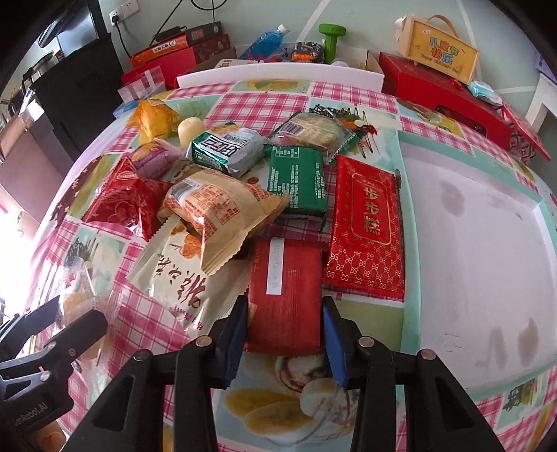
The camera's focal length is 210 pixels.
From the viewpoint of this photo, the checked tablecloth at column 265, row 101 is 240 mm away.
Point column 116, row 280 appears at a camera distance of 147 mm.
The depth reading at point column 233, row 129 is 184 mm.
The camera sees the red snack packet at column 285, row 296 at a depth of 112 mm.
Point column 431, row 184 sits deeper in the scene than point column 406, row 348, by 69 mm.
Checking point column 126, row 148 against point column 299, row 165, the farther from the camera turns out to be point column 126, row 148.
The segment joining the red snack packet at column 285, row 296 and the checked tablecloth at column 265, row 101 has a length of 256 mm.
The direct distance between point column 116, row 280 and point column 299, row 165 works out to 185 mm.
